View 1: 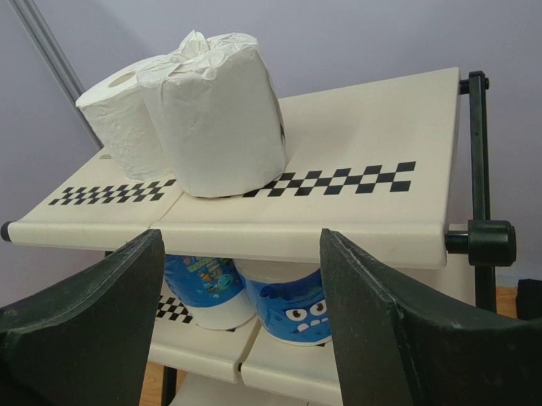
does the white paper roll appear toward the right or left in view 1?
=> left
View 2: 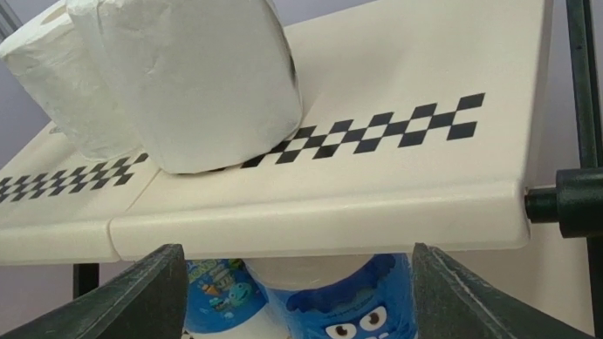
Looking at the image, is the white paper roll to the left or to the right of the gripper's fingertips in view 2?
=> left
